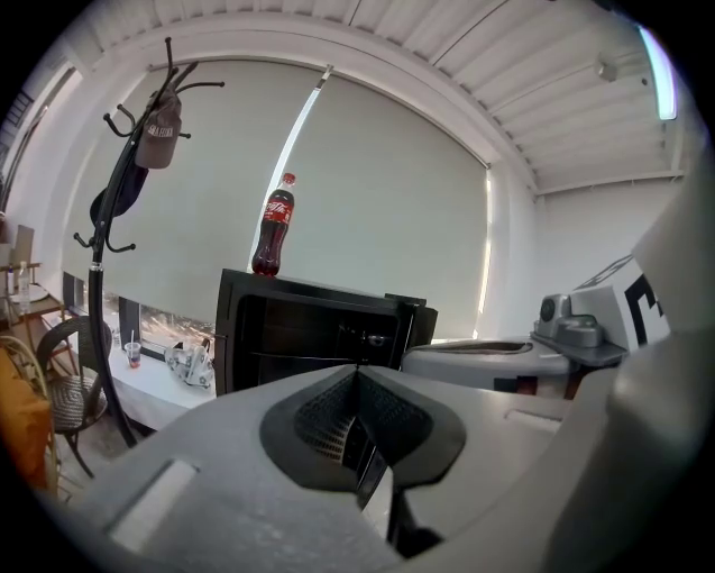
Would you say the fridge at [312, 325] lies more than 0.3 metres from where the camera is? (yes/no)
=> Yes.
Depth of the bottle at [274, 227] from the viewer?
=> About 0.328 metres from the camera.
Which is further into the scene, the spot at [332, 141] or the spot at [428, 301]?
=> the spot at [428, 301]
